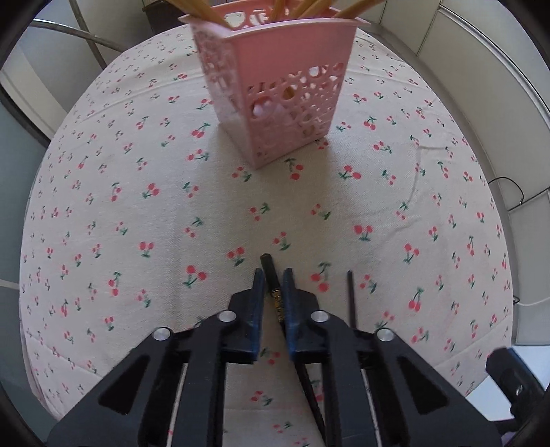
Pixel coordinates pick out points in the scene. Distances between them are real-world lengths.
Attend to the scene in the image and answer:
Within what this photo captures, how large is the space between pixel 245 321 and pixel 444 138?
258 millimetres

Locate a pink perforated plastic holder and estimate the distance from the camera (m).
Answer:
(275,92), 0.091 m

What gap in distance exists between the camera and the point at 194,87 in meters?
0.178

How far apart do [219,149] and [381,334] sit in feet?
0.515

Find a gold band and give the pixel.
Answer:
(278, 304)

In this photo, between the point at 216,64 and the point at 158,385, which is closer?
the point at 158,385

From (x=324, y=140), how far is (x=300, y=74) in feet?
0.247

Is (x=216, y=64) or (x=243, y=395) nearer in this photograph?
(x=216, y=64)

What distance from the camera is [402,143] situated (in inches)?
6.25

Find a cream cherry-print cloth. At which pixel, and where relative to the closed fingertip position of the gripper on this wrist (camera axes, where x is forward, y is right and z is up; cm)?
[137,192], offset (1.3, -11.0, 6.1)

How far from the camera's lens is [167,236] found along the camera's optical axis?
0.134m

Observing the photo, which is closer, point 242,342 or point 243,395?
point 242,342

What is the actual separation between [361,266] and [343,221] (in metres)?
0.032

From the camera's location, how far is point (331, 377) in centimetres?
4.9

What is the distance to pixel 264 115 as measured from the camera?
0.102m

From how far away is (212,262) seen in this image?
0.424 ft

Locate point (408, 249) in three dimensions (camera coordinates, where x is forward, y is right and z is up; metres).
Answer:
(0.132, 0.097, -0.018)

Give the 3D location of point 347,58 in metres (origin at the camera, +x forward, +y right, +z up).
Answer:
(0.086, 0.040, 0.093)

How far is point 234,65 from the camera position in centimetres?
6.7

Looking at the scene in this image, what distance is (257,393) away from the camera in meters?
0.104
